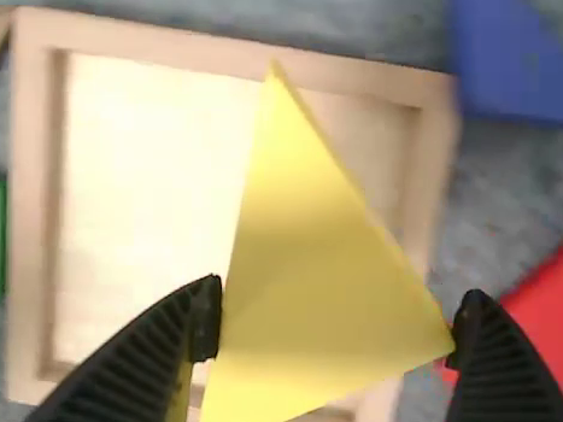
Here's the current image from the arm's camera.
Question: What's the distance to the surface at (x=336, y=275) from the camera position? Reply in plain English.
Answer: The camera sees the surface at (x=336, y=275) at a depth of 106 millimeters.

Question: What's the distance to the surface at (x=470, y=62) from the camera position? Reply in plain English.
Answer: The camera sees the surface at (x=470, y=62) at a depth of 144 millimeters.

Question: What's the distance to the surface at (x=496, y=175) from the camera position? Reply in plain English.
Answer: The camera sees the surface at (x=496, y=175) at a depth of 167 millimeters.

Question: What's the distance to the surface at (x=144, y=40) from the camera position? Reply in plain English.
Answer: The camera sees the surface at (x=144, y=40) at a depth of 152 millimeters.

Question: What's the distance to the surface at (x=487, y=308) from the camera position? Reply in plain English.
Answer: The camera sees the surface at (x=487, y=308) at a depth of 113 millimeters.

